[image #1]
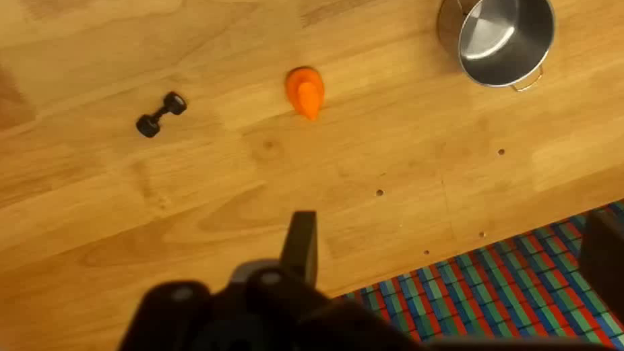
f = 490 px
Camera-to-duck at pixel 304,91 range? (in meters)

Around 0.474 meters.

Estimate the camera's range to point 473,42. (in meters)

Around 0.502 meters.

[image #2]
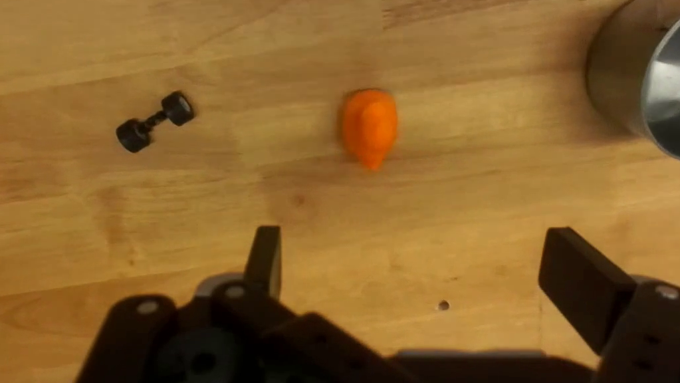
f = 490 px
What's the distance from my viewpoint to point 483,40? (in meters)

Around 0.325 meters.

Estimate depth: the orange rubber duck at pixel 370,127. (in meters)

Around 0.302 meters.

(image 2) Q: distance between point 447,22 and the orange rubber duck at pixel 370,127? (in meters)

Around 0.088 meters.

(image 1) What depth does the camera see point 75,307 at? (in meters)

Around 0.649 meters.

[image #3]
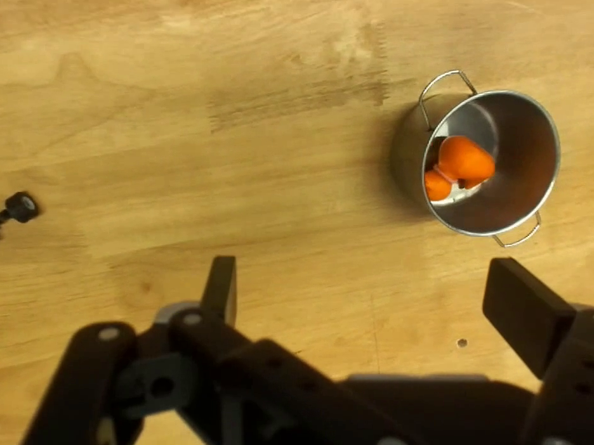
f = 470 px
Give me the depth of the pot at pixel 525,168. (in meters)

Around 0.339 meters.

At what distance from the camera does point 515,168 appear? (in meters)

Around 0.349 meters.

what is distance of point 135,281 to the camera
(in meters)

Around 0.366 meters.

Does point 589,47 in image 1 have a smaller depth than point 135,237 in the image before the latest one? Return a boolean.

False

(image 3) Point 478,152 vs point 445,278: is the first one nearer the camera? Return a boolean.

True

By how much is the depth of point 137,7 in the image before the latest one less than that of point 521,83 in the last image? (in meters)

0.061 meters.

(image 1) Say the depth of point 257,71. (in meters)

Around 0.504 meters.

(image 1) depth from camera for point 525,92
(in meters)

Around 0.550 meters.

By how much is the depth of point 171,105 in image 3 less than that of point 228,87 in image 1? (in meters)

0.178 meters.

